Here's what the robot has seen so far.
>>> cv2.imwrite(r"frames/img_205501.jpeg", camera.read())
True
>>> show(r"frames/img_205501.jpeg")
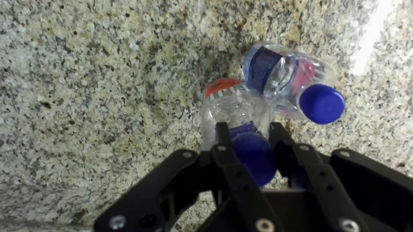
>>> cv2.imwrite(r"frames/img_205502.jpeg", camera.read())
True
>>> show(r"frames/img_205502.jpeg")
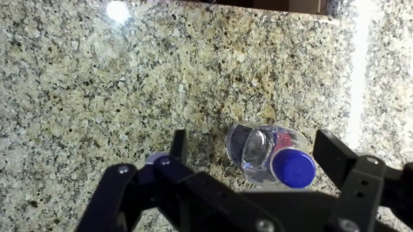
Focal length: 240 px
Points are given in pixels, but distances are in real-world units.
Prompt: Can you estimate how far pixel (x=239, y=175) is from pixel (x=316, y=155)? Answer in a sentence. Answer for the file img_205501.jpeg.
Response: The Euclidean distance from pixel (x=316, y=155) to pixel (x=239, y=175) measures 4.9 centimeters.

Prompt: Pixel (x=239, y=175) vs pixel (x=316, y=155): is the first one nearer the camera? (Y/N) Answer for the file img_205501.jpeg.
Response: Y

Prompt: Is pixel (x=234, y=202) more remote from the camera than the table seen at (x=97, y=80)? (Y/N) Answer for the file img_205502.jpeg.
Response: N

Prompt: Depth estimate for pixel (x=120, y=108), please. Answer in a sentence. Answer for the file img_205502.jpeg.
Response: The photo places pixel (x=120, y=108) at a depth of 35.3 centimeters.

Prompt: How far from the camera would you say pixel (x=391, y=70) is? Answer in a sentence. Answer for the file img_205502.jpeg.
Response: In camera coordinates, pixel (x=391, y=70) has a depth of 37.7 centimeters.

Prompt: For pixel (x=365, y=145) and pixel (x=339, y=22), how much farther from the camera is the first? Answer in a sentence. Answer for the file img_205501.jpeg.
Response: The depth gap between pixel (x=339, y=22) and the farther pixel (x=365, y=145) is 8.6 centimeters.

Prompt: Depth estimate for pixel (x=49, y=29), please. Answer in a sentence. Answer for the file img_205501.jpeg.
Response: Relative to the camera, pixel (x=49, y=29) sits at a depth of 31.4 centimeters.

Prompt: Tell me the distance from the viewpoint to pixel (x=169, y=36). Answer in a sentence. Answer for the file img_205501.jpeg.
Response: The estimated depth of pixel (x=169, y=36) from the camera is 32.6 centimeters.

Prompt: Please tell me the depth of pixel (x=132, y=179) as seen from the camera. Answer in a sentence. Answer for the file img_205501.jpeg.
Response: Pixel (x=132, y=179) lies at roughly 41.7 centimeters from the camera.

